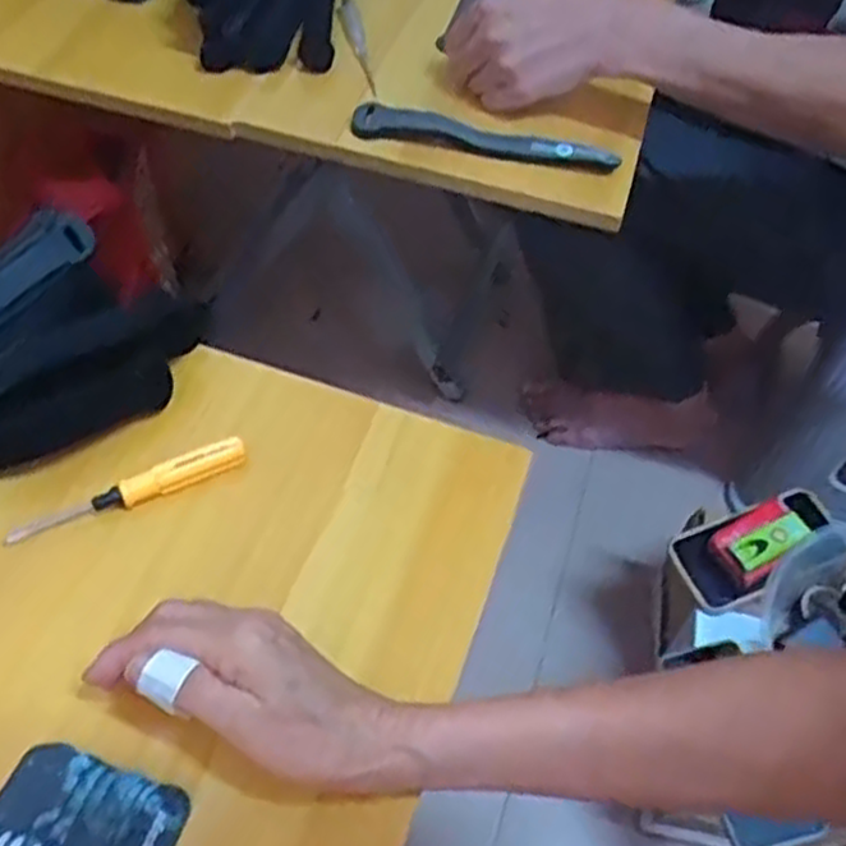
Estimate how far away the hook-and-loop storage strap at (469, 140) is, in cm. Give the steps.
Opposite edges: (351, 118), (619, 157)
Physical size across the line of sight ≈ 19.9 cm
Size in the image = √((619 − 351)² + (157 − 118)²) = 271 px
Focal length ≈ 900 px
Distance = focal length × physical size / size in the image = 900 × 19.9 / 271 = 66.1 cm
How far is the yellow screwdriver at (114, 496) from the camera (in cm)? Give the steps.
Opposite edges: (4, 542), (244, 447)
Physical size across the line of sight ≈ 13.7 cm
Size in the image = √((244 − 4)² + (542 − 447)²) = 258 px
Distance = focal length × physical size / size in the image = 900 × 13.7 / 258 = 47.8 cm
